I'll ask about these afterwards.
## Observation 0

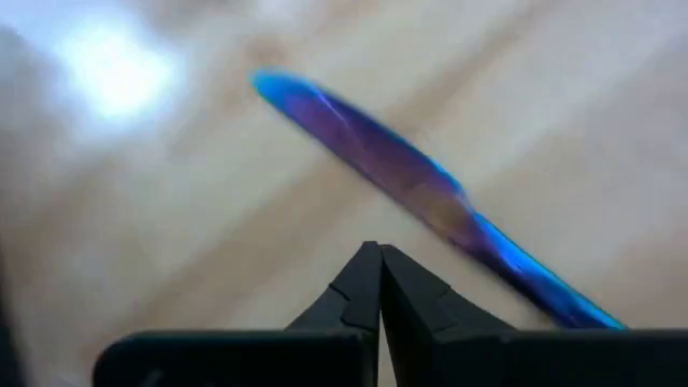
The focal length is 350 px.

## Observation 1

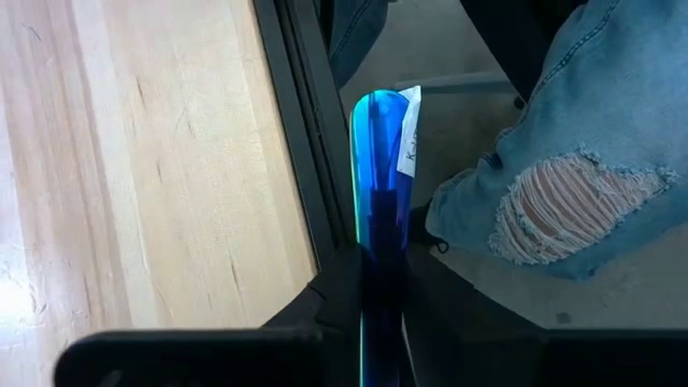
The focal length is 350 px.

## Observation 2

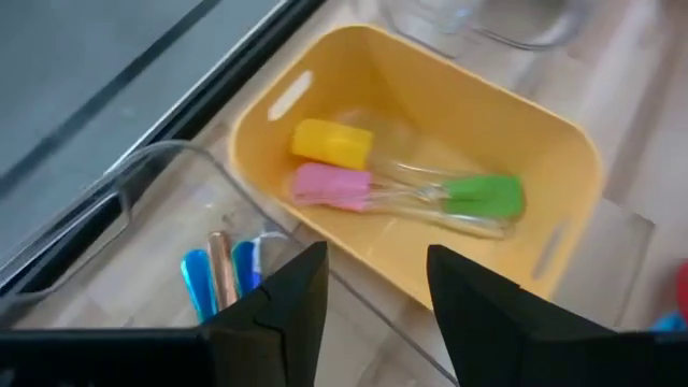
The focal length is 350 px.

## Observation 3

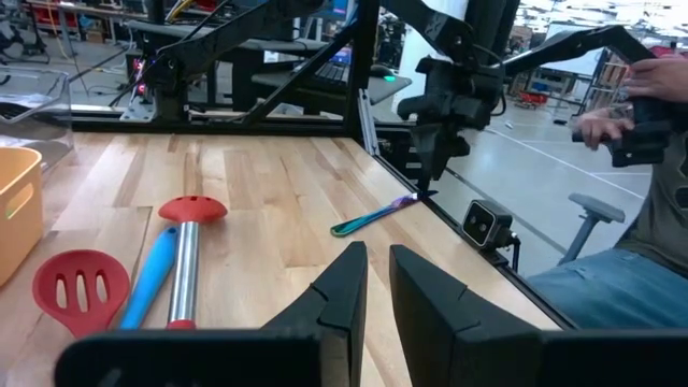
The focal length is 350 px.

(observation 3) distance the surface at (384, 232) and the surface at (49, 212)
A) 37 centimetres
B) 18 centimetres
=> A
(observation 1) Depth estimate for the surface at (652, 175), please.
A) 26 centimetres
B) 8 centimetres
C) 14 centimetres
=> A
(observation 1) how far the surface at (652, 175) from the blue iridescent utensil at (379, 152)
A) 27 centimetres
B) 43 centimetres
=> A
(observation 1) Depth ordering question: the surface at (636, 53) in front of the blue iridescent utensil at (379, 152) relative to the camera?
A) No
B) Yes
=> A
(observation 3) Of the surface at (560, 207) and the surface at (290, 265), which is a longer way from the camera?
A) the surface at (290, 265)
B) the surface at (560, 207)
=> B
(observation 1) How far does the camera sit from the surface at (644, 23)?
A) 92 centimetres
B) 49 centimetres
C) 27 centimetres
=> C
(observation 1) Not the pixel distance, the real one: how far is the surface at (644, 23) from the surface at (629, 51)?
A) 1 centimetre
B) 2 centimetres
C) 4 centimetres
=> B
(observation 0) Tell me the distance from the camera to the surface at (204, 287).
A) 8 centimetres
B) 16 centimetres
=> B
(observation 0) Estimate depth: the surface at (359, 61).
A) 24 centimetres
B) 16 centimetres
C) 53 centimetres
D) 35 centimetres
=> B
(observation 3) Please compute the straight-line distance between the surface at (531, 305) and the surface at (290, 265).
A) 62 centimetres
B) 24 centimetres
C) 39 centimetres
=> B
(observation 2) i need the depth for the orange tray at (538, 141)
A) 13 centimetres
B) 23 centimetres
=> B
